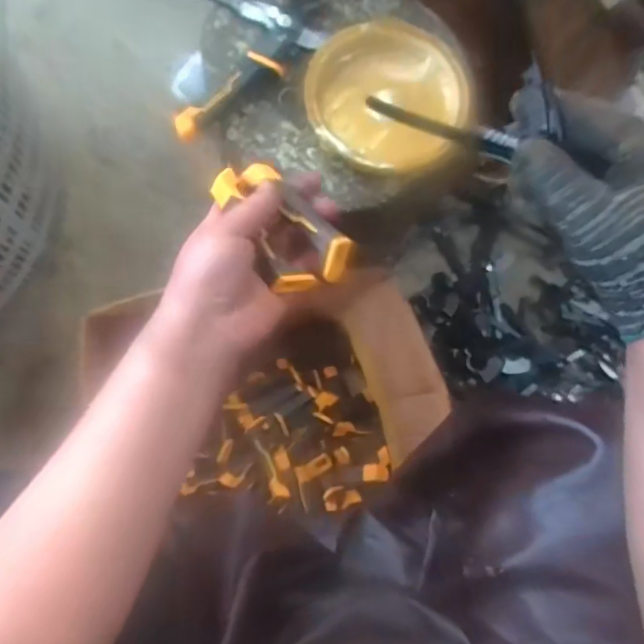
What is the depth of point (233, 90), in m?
0.420
